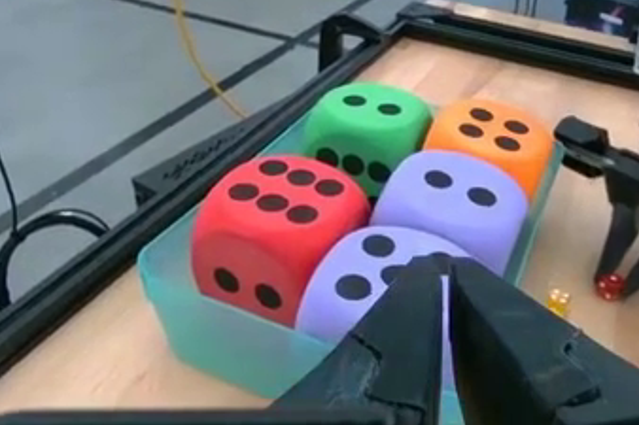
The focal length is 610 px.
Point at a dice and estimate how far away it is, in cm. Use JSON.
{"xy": [488, 129], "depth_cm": 41.9}
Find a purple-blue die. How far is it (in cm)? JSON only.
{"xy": [363, 265], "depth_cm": 29.7}
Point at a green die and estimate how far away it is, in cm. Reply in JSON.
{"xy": [367, 123], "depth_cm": 43.4}
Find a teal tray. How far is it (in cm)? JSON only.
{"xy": [258, 354], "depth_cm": 29.6}
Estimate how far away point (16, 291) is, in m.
1.33
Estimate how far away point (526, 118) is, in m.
0.45
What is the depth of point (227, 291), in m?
0.33
